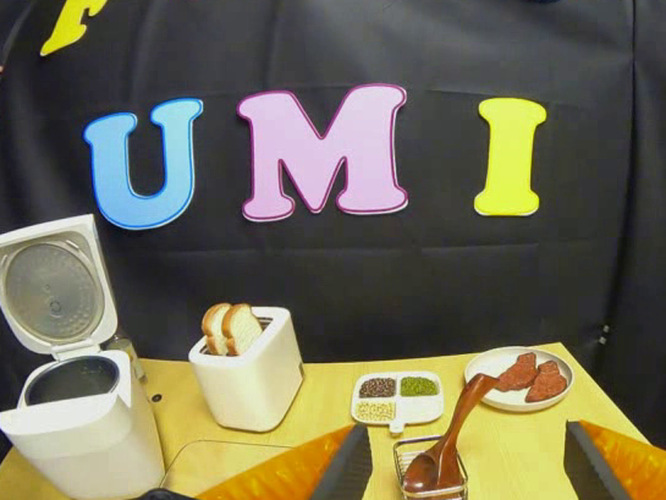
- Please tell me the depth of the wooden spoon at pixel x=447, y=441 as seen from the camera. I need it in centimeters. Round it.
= 36
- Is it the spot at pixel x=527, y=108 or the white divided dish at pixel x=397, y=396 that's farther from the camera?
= spot at pixel x=527, y=108
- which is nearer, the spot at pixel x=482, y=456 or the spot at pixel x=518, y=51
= spot at pixel x=482, y=456
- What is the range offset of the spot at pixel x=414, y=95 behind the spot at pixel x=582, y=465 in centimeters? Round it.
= 67
